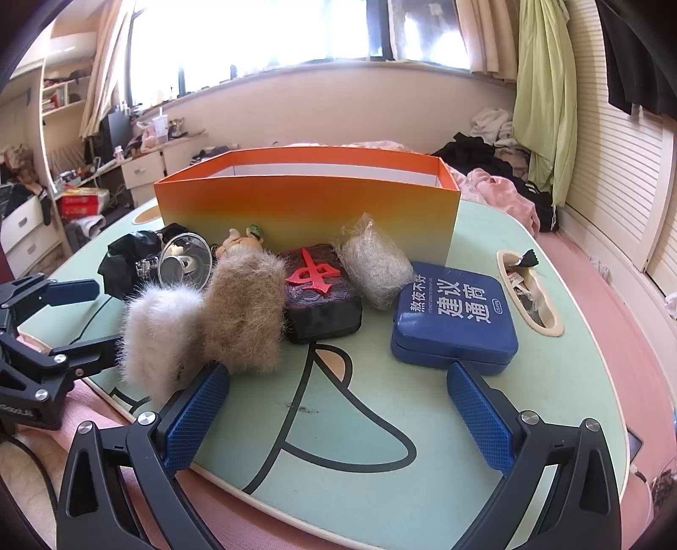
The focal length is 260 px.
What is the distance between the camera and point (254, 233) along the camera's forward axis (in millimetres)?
172

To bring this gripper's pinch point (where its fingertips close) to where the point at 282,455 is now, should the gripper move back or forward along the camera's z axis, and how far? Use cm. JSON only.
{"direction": "back", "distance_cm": 4.1}

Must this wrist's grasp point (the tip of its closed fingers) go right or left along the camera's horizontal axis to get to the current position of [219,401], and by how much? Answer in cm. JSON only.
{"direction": "left", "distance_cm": 5.1}

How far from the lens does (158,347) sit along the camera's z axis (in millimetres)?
88

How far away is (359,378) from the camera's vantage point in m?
0.119

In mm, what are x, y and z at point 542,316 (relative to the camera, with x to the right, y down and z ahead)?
(152, 21, 148)

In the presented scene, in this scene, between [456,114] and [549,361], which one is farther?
[456,114]

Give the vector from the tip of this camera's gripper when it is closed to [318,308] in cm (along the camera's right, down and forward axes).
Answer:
(-1.0, -2.7, -0.7)

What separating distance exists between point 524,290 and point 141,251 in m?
0.289

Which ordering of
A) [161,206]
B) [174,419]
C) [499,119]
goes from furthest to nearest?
[499,119] → [161,206] → [174,419]

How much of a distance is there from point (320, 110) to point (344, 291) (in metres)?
1.333

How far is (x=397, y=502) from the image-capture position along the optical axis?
7.1 cm

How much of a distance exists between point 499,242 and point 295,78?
134.1cm

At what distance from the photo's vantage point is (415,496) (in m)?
0.072

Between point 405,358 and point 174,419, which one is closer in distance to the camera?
point 174,419

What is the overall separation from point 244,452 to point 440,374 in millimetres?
97

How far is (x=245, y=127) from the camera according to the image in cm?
119.1

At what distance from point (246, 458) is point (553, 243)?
0.935 meters

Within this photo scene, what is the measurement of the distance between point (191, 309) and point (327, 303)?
0.061 meters

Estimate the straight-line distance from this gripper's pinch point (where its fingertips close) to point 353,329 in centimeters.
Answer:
1.8

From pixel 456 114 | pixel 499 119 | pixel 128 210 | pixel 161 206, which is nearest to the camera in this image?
pixel 161 206

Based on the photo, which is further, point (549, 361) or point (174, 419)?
point (549, 361)

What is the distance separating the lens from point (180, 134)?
1162 millimetres

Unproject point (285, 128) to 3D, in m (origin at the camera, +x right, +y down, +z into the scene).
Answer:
(-0.268, -0.845, 1.185)

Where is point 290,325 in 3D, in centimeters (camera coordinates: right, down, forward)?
(-2.3, 1.9, 12.9)

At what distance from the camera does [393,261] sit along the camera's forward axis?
0.135m

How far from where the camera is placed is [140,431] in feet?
0.178
